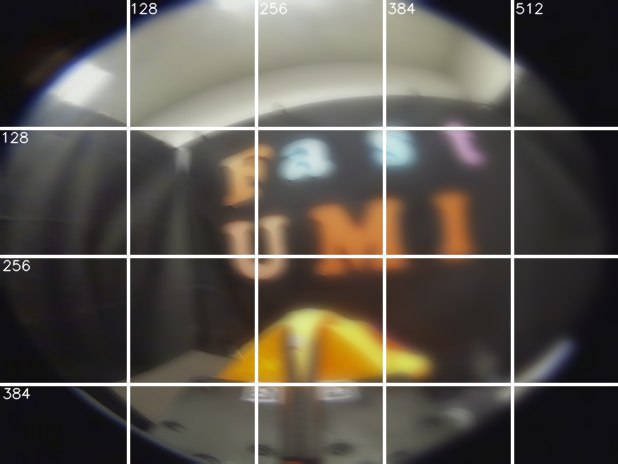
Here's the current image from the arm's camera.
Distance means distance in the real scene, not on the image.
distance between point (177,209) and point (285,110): 91.4 cm
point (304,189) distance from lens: 93.0 cm
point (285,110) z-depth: 104.2 cm
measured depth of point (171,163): 94.6 cm
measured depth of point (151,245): 75.3 cm
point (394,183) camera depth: 84.3 cm
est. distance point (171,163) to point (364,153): 106.3 cm
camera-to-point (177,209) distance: 94.1 cm
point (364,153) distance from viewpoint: 89.1 cm
